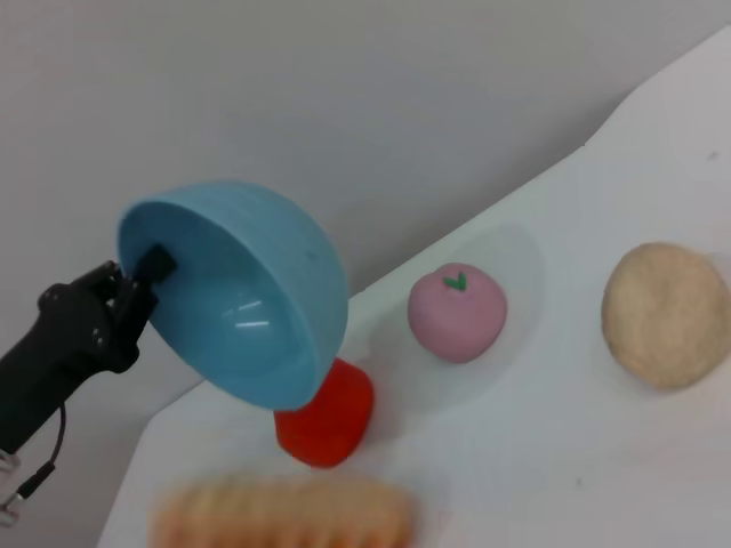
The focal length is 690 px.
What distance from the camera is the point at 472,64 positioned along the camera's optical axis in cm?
47.7

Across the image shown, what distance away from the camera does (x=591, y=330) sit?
0.397m

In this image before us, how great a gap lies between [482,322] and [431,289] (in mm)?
42

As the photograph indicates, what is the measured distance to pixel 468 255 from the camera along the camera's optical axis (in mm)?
542

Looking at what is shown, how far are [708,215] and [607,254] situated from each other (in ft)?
0.209

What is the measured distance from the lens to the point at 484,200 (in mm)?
584

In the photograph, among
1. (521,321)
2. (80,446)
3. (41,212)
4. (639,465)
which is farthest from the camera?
(80,446)

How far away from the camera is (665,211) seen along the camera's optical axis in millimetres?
402

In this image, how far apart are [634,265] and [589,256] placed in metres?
0.090

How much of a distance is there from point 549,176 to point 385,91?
13.6cm

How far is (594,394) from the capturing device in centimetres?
37.0

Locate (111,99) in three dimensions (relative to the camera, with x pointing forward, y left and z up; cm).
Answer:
(53.4, 20.0, 13.5)

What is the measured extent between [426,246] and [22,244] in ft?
1.305

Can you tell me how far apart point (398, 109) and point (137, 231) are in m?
0.212

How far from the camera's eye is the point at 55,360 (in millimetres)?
403

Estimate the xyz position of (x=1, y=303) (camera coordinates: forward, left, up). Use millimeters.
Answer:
(758, 403, -30)

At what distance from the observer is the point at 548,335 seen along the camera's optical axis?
1.384 feet

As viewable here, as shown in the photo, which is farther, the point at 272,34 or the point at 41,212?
the point at 41,212

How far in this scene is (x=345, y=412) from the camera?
502 mm

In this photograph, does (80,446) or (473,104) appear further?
(80,446)

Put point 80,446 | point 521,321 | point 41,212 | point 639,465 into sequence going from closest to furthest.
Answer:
point 639,465 < point 521,321 < point 41,212 < point 80,446

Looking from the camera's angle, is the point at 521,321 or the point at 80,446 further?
the point at 80,446

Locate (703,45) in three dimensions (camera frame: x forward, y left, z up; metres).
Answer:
(0.451, -0.213, 0.149)
